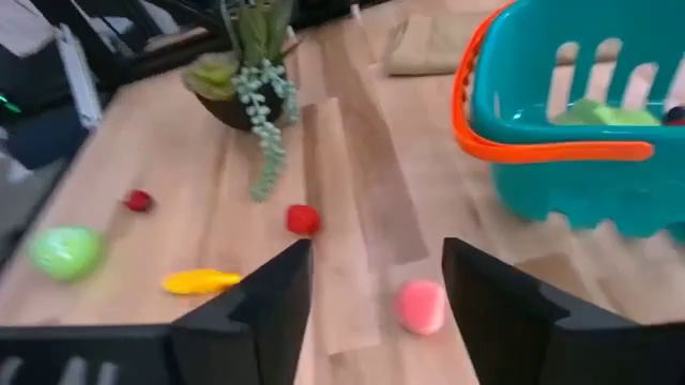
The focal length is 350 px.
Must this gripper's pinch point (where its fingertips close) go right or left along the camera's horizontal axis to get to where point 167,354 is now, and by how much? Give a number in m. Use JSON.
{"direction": "left", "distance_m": 0.029}

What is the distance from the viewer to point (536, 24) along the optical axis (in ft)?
0.815

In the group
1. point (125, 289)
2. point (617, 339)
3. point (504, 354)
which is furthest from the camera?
point (125, 289)

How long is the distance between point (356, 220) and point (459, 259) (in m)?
0.185

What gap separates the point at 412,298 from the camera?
19.6cm

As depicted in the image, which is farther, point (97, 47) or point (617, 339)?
point (97, 47)

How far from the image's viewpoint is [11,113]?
0.590 m

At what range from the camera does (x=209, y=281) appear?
0.258 metres

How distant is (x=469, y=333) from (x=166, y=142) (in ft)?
1.428

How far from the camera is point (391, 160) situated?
309 mm

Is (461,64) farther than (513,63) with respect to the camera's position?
No

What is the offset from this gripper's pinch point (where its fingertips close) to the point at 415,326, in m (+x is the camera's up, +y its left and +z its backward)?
(-0.058, -0.027, -0.088)

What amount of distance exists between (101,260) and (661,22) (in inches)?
18.92

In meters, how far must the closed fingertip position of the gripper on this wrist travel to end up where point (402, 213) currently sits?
0.163

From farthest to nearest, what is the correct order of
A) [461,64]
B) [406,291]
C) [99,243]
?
[99,243]
[461,64]
[406,291]

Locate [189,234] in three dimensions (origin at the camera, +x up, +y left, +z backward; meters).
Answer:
(-0.038, 0.144, -0.311)

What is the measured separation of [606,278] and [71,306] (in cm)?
39.9

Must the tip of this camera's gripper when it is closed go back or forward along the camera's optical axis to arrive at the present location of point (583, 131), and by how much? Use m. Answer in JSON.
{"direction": "forward", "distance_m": 0.041}

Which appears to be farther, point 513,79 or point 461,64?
point 513,79

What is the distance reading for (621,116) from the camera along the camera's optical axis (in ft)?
0.722

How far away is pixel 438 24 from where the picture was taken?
1.389ft

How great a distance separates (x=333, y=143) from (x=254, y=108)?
0.281ft

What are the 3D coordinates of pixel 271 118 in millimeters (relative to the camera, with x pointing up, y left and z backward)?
(78, 82, -364)

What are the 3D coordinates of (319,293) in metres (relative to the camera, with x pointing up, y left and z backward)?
(-0.070, 0.021, -0.241)

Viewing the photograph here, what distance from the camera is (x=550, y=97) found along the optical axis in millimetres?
284

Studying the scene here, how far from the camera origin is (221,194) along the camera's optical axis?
33.7 cm

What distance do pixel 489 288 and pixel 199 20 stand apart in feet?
1.931
